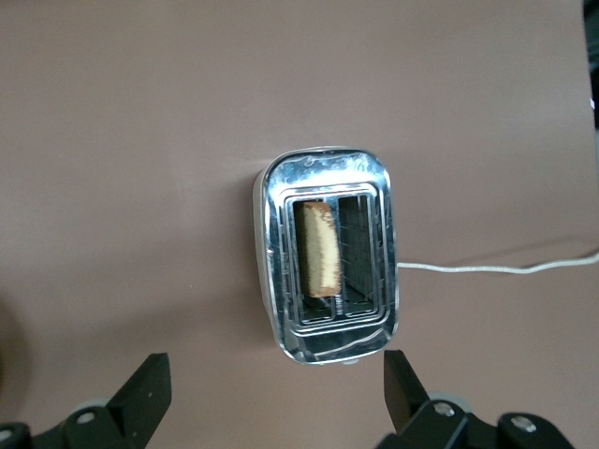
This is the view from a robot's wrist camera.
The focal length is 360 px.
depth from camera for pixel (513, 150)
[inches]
About 26 inches
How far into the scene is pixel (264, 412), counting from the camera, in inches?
About 23 inches
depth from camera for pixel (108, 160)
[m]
About 0.52 metres
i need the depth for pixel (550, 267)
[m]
About 0.68 metres
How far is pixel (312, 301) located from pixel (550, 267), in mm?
About 520 millimetres
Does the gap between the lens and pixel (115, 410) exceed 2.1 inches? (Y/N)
Y
